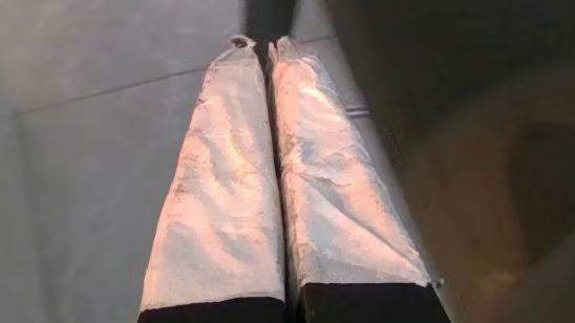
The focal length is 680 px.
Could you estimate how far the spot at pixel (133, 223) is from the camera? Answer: I'd say 877 millimetres.
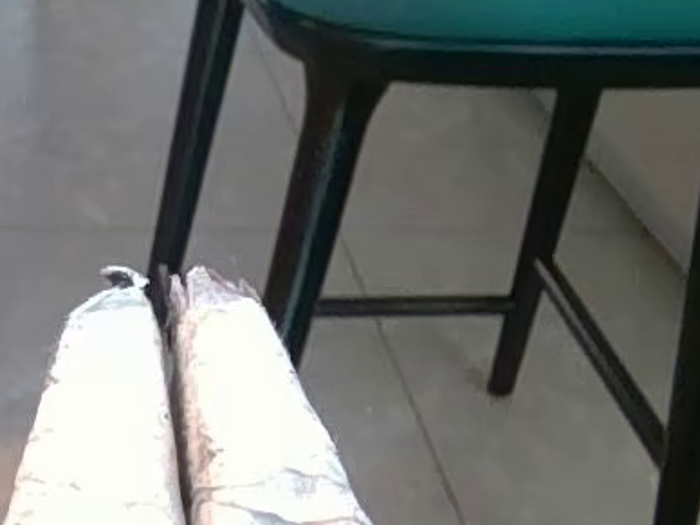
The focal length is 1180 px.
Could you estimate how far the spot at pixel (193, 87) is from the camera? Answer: I'd say 1018 millimetres.
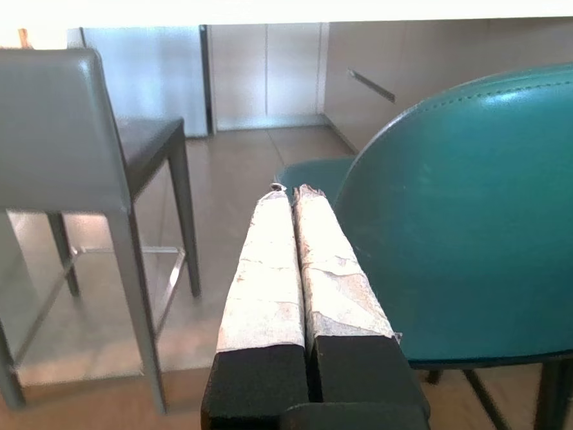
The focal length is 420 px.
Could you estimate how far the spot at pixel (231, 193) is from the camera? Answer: I'd say 1932 millimetres.
